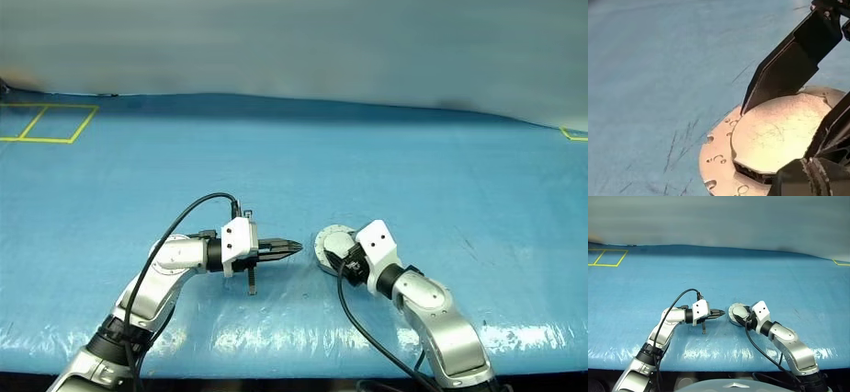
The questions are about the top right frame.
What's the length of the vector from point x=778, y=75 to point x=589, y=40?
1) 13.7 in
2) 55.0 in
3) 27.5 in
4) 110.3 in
1

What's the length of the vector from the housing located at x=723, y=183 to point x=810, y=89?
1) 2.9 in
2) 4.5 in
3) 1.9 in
1

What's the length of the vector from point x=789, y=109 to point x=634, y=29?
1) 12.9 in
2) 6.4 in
1

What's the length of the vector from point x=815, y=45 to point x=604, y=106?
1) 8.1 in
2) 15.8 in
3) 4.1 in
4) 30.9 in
1

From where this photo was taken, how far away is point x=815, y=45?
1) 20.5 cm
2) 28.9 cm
1

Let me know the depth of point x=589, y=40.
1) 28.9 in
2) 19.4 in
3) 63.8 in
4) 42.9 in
2

